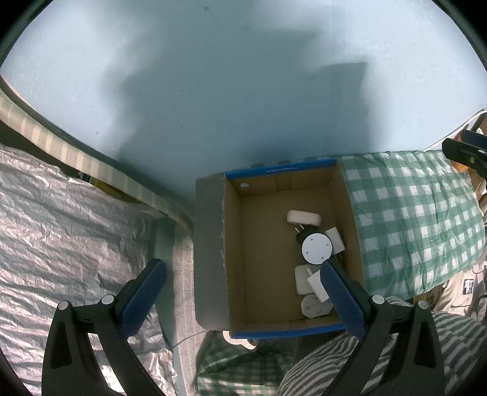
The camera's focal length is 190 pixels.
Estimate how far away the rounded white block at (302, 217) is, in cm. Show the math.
Real span ≈ 7.3 cm
Opposite edges: (286, 216), (321, 220)
Apparent span = √((321 - 286)² + (220 - 216)²) = 35 px
Distance from the camera = focal length · real span / apparent span = 190 · 7.3 / 35 = 39.6 cm
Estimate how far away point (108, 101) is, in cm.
23.1
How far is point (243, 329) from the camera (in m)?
0.295
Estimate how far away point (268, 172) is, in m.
0.355
